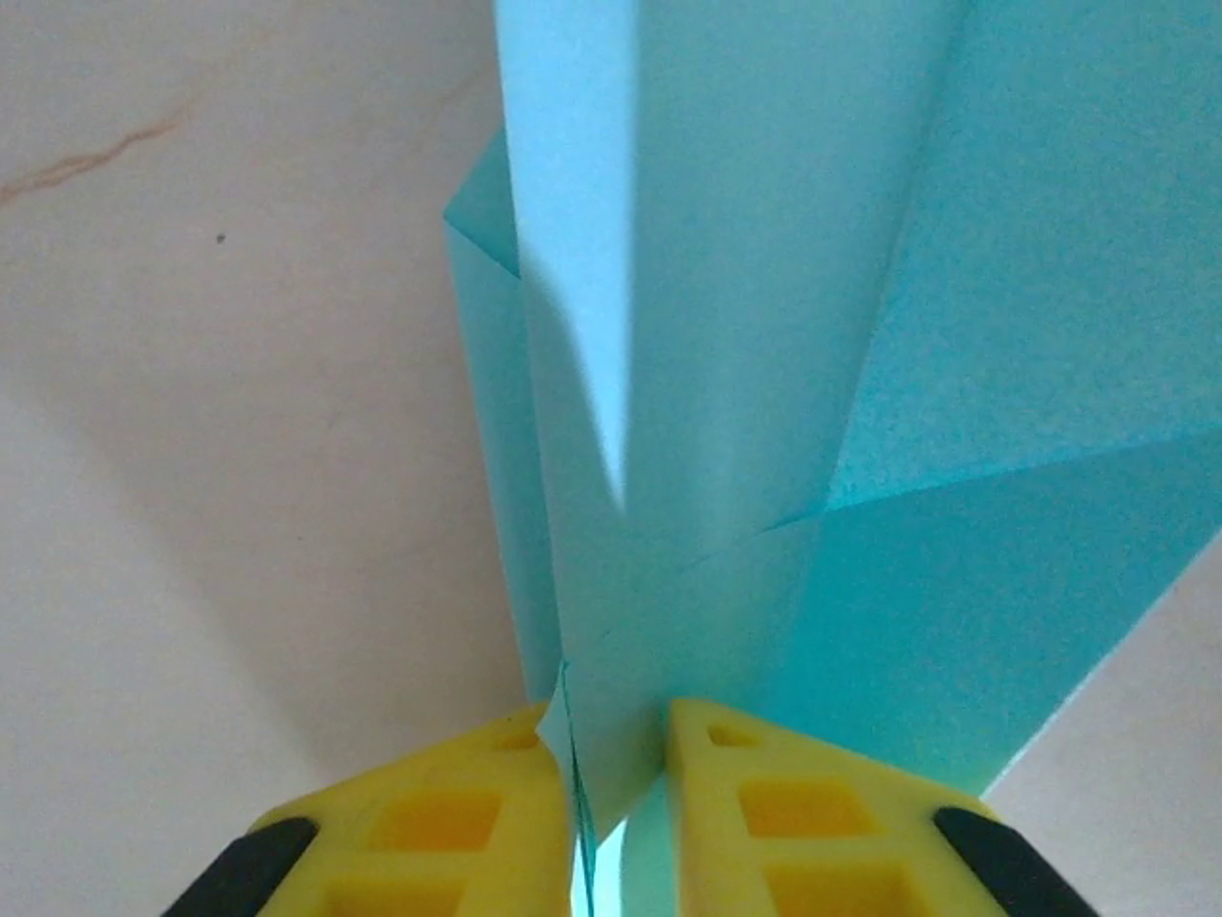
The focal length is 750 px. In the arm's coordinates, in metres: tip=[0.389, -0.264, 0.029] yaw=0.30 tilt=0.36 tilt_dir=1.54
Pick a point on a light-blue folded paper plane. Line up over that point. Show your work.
Light-blue folded paper plane: at (764, 287)
Spot straight below the gripper: (624, 737)
Gap right in the picture ~ 0.018 m
Gap up in the picture ~ 0.055 m
Picture right, in the arm's axes = (cos(yaw), sin(yaw)) = (cos(0.30), sin(0.30)) = (0.955, 0.296)
Picture up, in the arm's axes = (-sin(yaw), cos(yaw)) = (-0.296, 0.955)
Move = gap right * picture right + gap up * picture up = 0.018 * (0.955, 0.296) + 0.055 * (-0.296, 0.955) = (0.001, 0.058) m
Target = tip + move = (0.389, -0.264) + (0.001, 0.058) = (0.390, -0.206) m
Distance to move = sqrt(0.001**2 + 0.058**2) = 0.058 m
Already lined up (within 0.02 m)? 0.058 >= 0.02, so no
